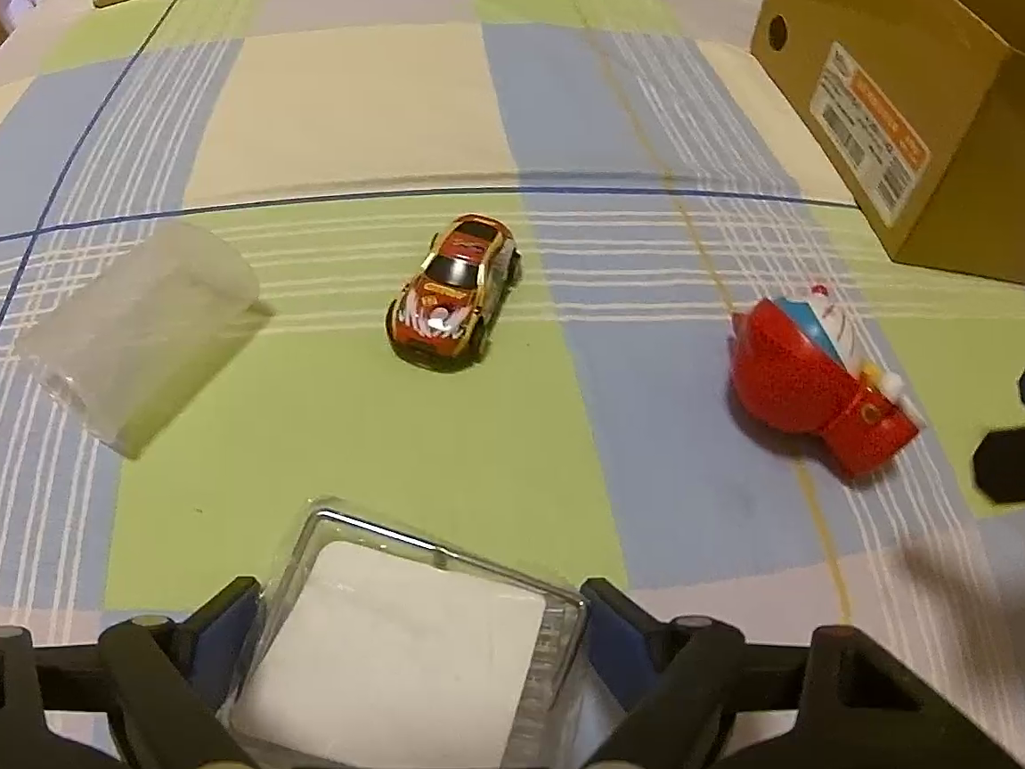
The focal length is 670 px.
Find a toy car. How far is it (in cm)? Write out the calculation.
Position in the image: (452, 291)
Edge pixels: (417, 273), (500, 311)
Apparent span = sqrt((500 - 417)**2 + (311 - 273)**2) = 91 px
Real span ~ 3.1 cm
Distance from the camera = focal length * real span / apparent span = 670 * 3.1 / 91 = 22.8 cm
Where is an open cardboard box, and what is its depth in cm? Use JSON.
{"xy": [956, 120], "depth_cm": 18.8}
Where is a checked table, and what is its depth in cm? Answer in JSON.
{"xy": [351, 127], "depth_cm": 29.0}
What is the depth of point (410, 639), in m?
0.134
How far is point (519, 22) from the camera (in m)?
0.359
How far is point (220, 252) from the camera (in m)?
0.215
